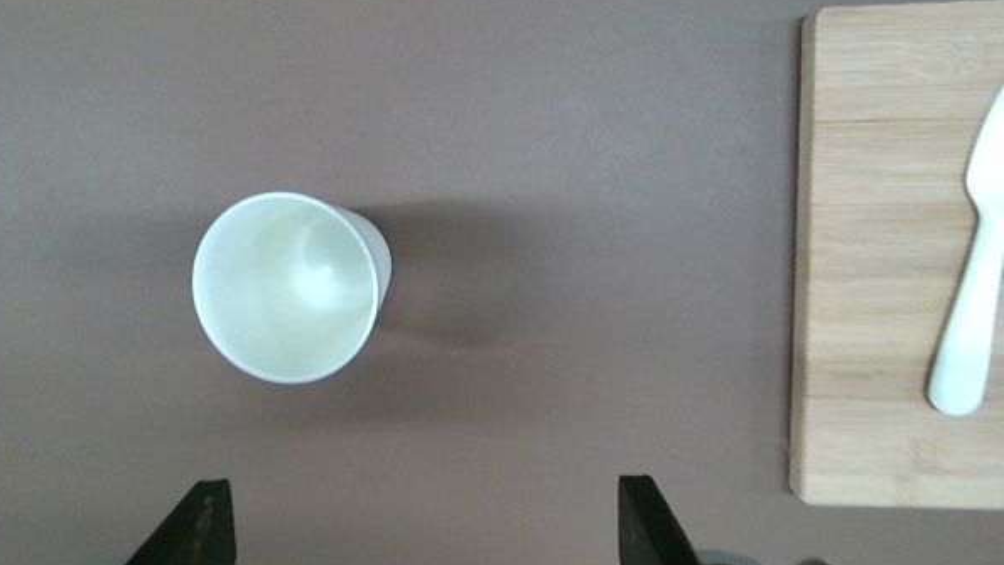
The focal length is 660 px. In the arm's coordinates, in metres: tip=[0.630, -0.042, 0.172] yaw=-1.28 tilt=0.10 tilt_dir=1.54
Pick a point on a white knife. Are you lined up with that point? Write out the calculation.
White knife: pixel (974, 297)
Where the gripper would land: (475, 336)
Offset right in the picture ≈ 0.233 m
Offset up in the picture ≈ 0.022 m
Picture right, in the arm's axes = (cos(yaw), sin(yaw)) = (cos(-1.28), sin(-1.28)) = (0.287, -0.958)
Picture up, in the arm's axes = (-sin(yaw), cos(yaw)) = (0.958, 0.287)
Move = offset right × picture right + offset up × picture up = 0.233 × (0.287, -0.958) + 0.022 × (0.958, 0.287) = (0.088, -0.217) m
Goal = tip + move = (0.630, -0.042) + (0.088, -0.217) = (0.718, -0.259) m
Length of the move = √(0.088² + (-0.217)²) = 0.234 m
Lined up (within 0.02 m)? 0.234 ≥ 0.02, so no
